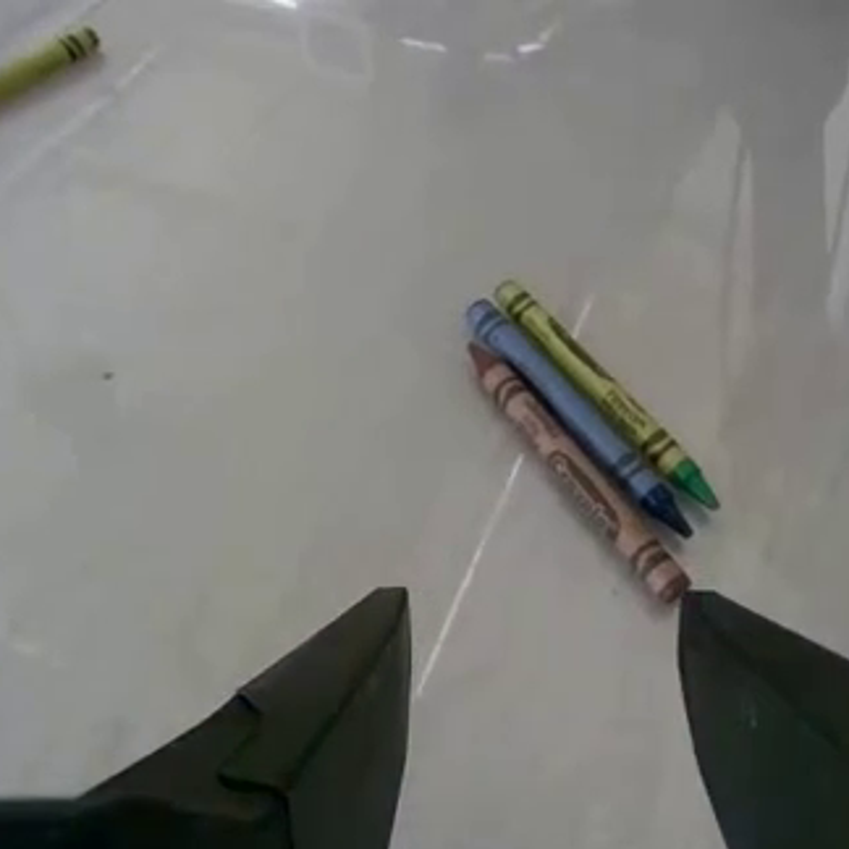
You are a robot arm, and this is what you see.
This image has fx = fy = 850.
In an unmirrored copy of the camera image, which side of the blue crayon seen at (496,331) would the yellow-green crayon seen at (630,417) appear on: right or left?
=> right
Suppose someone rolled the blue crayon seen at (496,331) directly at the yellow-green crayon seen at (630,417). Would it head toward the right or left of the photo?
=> right
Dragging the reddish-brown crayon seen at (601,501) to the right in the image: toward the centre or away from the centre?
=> away from the centre
